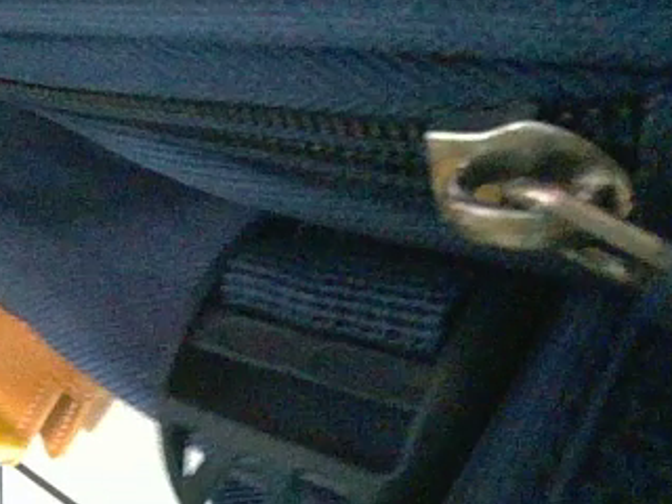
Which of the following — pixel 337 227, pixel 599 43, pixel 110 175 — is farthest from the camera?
pixel 110 175

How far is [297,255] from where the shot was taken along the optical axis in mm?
87

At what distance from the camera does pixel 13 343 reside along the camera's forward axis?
194 mm

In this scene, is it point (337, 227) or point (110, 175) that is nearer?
point (337, 227)

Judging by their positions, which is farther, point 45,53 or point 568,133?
point 45,53

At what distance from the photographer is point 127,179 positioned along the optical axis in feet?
0.359

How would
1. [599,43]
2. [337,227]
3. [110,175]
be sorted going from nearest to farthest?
1. [599,43]
2. [337,227]
3. [110,175]

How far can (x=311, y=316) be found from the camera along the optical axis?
82mm

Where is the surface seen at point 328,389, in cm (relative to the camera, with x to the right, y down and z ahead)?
(-0.1, 1.3, 7.9)

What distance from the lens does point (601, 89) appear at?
6.8 cm

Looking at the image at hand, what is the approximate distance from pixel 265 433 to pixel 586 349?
1.18 inches

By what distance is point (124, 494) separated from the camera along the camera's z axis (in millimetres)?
204

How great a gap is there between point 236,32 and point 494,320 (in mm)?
37

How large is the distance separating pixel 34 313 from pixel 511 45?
0.073 meters

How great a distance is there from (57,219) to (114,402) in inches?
3.94

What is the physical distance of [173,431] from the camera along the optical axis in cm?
8.8

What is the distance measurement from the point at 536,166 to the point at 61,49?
0.060 meters

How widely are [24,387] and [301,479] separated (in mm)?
133

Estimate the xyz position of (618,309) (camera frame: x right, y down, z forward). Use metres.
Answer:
(0.022, 0.005, 0.070)

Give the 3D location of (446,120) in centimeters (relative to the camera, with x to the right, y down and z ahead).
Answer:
(0.9, -1.1, 7.1)

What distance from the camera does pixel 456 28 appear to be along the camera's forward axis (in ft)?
0.232

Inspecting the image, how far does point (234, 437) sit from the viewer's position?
0.082 metres
